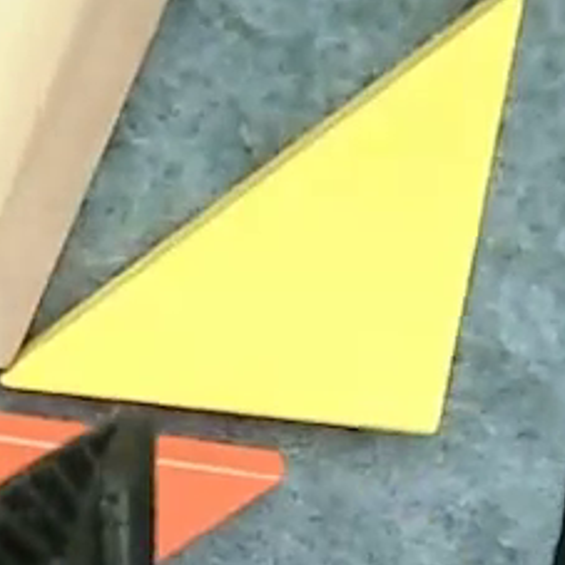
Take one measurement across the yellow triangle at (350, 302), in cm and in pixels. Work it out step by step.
Actual size ≈ 4.7 cm
Edges: (255, 176), (439, 420)
Size in pixels = √((439 - 255)² + (420 - 176)²) = 306 px
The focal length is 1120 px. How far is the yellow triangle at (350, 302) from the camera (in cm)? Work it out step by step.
Distance from the camera = focal length × actual size / size in pixels = 1120 × 4.7 / 306 = 17.2 cm
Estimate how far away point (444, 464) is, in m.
0.182
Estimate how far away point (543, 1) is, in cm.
15.8
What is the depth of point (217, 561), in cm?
18.8
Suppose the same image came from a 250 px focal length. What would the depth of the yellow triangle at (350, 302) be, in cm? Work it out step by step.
Distance from the camera = focal length × actual size / size in pixels = 250 × 4.7 / 306 = 3.8 cm
